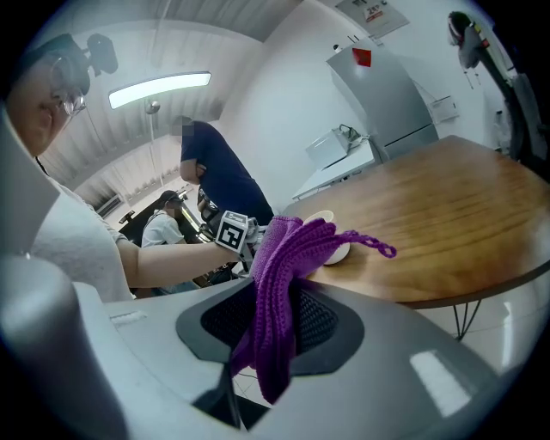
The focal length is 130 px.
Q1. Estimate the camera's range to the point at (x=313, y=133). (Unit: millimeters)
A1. 1667

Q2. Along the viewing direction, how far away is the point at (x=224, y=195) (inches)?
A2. 32.5

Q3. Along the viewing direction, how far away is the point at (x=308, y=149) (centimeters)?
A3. 112.8

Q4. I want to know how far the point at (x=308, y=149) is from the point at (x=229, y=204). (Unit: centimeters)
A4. 87.8

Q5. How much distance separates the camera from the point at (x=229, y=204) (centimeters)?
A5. 84.7

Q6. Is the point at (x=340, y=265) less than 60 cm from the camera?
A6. yes

